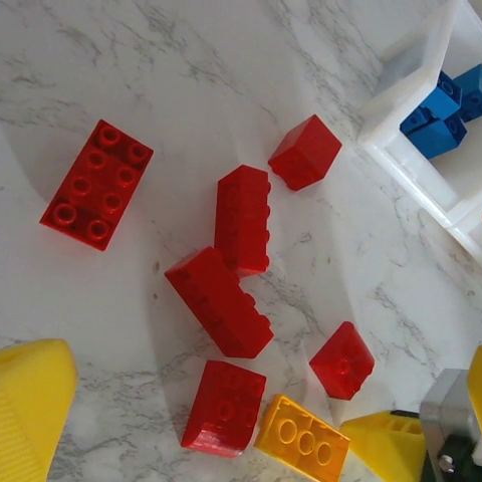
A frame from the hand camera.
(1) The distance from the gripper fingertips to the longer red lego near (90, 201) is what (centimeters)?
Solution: 14.0 cm
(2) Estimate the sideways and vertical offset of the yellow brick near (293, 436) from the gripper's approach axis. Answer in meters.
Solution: Right 0.013 m, down 0.140 m
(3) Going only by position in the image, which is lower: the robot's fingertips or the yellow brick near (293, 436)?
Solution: The yellow brick near (293, 436)
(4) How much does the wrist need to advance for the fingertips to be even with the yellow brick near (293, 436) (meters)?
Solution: 0.074 m
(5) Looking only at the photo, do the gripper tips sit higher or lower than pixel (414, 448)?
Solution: Higher
